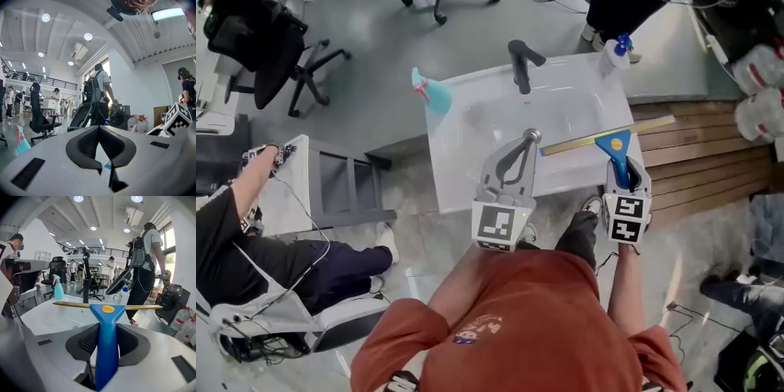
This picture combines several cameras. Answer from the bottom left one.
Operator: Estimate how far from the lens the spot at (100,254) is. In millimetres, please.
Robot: Around 5753 mm
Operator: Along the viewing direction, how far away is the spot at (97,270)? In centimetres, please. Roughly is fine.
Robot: Around 659 cm
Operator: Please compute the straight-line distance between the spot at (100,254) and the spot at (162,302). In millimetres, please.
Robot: Around 6761 mm
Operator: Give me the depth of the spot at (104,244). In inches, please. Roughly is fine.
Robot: Around 214 in
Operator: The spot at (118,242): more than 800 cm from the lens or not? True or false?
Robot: False
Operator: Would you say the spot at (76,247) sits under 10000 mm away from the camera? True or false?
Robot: True
